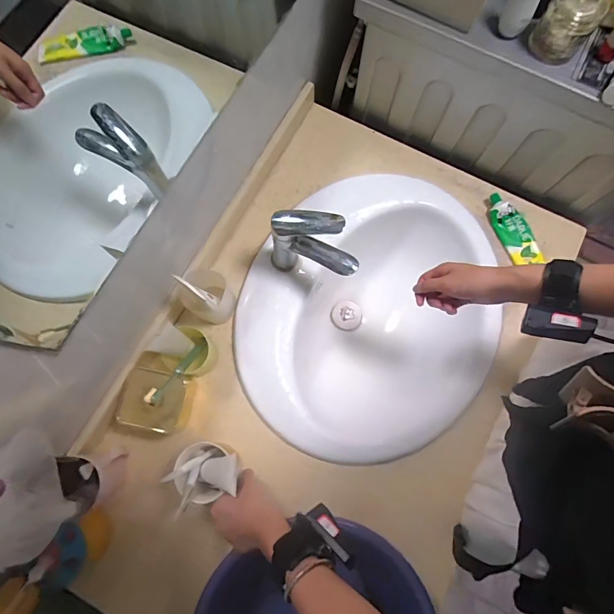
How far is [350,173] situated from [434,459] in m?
0.57

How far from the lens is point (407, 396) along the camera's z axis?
2.413 ft

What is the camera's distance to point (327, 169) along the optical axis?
0.79 meters

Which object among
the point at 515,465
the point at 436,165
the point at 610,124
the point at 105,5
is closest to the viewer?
the point at 515,465

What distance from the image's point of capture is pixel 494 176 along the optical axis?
789mm

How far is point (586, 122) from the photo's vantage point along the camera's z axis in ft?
1.99

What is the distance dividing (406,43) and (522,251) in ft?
1.40

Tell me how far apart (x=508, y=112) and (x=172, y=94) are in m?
0.71

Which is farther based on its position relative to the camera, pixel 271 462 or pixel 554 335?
pixel 271 462

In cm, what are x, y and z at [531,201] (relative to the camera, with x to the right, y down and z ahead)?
(45.4, -21.4, 78.1)

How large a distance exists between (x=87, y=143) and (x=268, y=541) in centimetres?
67.6

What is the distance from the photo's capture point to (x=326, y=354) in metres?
0.82

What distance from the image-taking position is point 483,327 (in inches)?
26.95

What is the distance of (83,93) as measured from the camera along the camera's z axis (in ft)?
2.77

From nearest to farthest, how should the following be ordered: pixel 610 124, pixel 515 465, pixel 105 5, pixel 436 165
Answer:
pixel 515 465, pixel 610 124, pixel 436 165, pixel 105 5

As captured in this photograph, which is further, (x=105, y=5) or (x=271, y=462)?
(x=105, y=5)

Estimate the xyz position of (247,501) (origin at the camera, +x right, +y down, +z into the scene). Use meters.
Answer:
(-0.076, 0.250, 0.498)

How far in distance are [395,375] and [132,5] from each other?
101.7 cm

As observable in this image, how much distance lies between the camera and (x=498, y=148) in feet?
2.38

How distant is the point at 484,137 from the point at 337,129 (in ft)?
0.93

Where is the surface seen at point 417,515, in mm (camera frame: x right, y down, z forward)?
(184, 347, 643)

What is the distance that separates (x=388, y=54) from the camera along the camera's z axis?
2.262 feet
